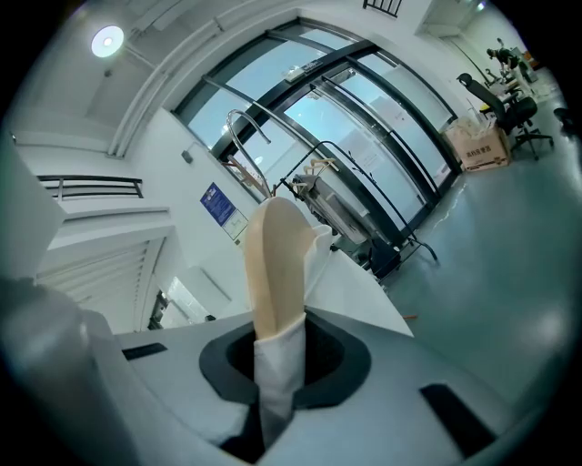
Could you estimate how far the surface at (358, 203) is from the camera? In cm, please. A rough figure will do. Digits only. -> 154
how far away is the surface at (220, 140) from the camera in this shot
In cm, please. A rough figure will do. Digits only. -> 155
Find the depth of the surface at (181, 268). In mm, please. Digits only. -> 1683
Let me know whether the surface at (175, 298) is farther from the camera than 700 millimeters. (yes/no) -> yes
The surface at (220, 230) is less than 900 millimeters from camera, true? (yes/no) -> no
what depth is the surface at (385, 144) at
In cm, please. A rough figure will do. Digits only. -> 134
